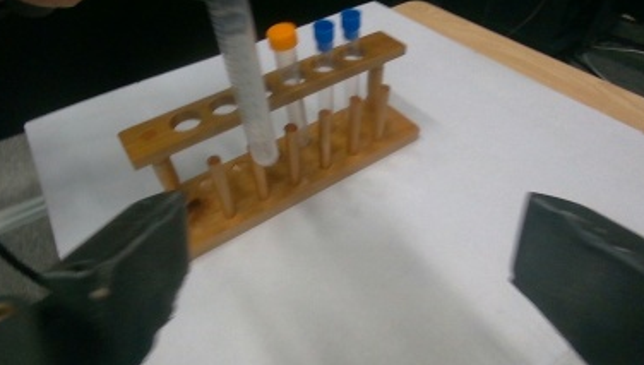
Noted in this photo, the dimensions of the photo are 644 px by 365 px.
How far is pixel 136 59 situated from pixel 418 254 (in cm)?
101.0

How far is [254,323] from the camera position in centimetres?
24.7

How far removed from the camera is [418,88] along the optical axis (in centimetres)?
42.6

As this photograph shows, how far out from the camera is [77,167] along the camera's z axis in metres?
0.351

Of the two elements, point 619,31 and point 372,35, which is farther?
point 619,31

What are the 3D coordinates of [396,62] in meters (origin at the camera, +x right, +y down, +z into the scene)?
(0.092, -0.148, 0.465)

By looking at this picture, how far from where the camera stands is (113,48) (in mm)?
970

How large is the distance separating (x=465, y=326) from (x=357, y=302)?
0.234ft

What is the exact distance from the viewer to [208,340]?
0.239 meters

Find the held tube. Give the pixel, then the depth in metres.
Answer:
[244, 86], 0.176 metres

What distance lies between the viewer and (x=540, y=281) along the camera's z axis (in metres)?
0.078

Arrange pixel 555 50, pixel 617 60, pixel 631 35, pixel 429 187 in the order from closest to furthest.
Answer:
pixel 429 187
pixel 555 50
pixel 617 60
pixel 631 35

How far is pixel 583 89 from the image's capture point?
17.60 inches

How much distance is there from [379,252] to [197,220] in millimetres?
142

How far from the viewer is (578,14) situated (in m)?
1.398

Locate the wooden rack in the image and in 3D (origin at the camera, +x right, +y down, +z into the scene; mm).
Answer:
(208,209), at (-91, 22, 295)

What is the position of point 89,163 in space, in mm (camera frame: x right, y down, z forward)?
(-225, -18, 353)

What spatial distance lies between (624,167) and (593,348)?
35.1cm

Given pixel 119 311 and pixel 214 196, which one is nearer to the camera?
pixel 119 311
